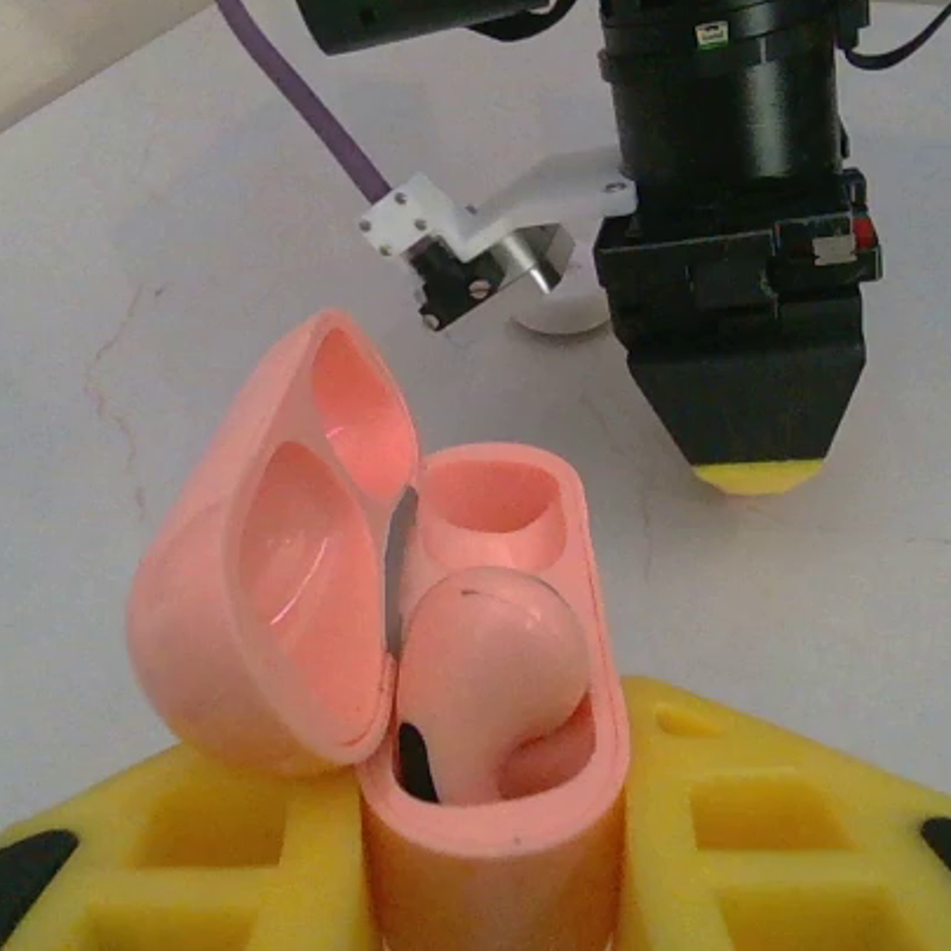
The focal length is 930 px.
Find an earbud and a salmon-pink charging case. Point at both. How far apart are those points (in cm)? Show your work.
Earbud: pixel (491, 682), depth: about 7.1 cm
Salmon-pink charging case: pixel (292, 623), depth: about 7.1 cm
Gap in the image plane: about 1.6 cm
Depth gap = 7.1 - 7.1 = 0.0 cm
Total distance = sqrt(gap in the image plane^2 + depth gap^2) = sqrt(1.6^2 + 0.0^2) = 1.6 cm
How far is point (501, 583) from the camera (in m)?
0.074
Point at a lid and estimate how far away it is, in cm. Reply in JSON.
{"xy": [214, 632], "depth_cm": 6.0}
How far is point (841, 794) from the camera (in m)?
0.066
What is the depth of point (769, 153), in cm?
22.3
